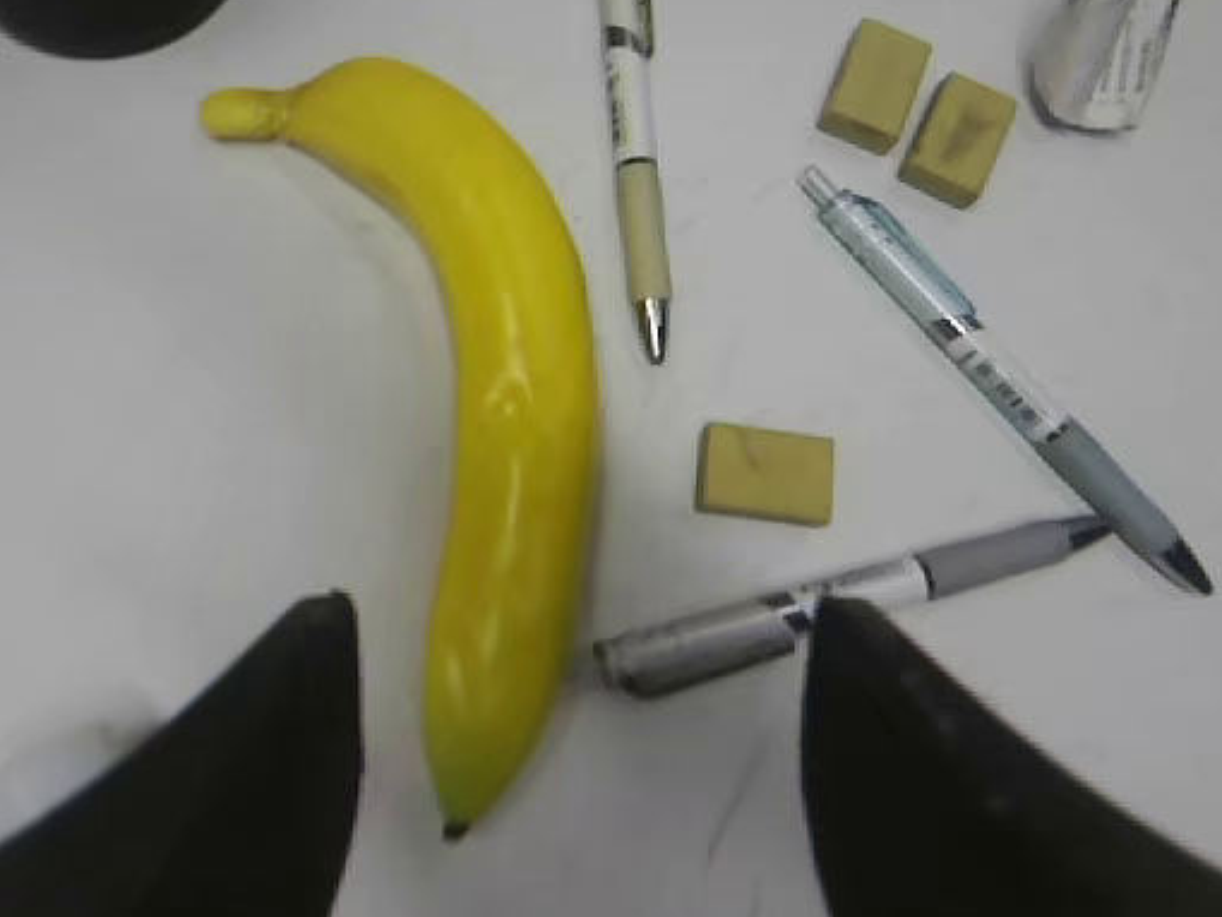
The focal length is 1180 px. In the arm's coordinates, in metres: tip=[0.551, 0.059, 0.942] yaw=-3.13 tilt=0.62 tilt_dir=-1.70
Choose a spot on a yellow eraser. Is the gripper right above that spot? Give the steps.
Yellow eraser: pixel (872, 97)
Spot straight below the gripper: (505, 687)
Offset right in the image ~ 0.100 m
Offset up in the image ~ 0.156 m
Image right, in the arm's axes = (cos(yaw), sin(yaw)) = (cos(-3.13), sin(-3.13)) = (-1.000, -0.012)
Image up, in the arm's axes = (-sin(yaw), cos(yaw)) = (0.012, -1.000)
Move = offset right * image right + offset up * image up = 0.100 * (-1.000, -0.012) + 0.156 * (0.012, -1.000) = (-0.098, -0.157) m
Target = tip + move = (0.551, 0.059) + (-0.098, -0.157) = (0.453, -0.098) m
Distance to move = sqrt((-0.098)**2 + (-0.157)**2) = 0.185 m
Lined up (within 0.02 m)? 0.185 >= 0.02, so no
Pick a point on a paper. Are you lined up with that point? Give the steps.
Paper: pixel (1095, 61)
Spot straight below the gripper: (505, 687)
Offset right in the image ~ 0.173 m
Offset up in the image ~ 0.177 m
Image right, in the arm's axes = (cos(yaw), sin(yaw)) = (cos(-3.13), sin(-3.13)) = (-1.000, -0.012)
Image up, in the arm's axes = (-sin(yaw), cos(yaw)) = (0.012, -1.000)
Move = offset right * image right + offset up * image up = 0.173 * (-1.000, -0.012) + 0.177 * (0.012, -1.000) = (-0.171, -0.179) m
Target = tip + move = (0.551, 0.059) + (-0.171, -0.179) = (0.380, -0.120) m
Distance to move = sqrt((-0.171)**2 + (-0.179)**2) = 0.248 m
Lined up (within 0.02 m)? 0.248 >= 0.02, so no
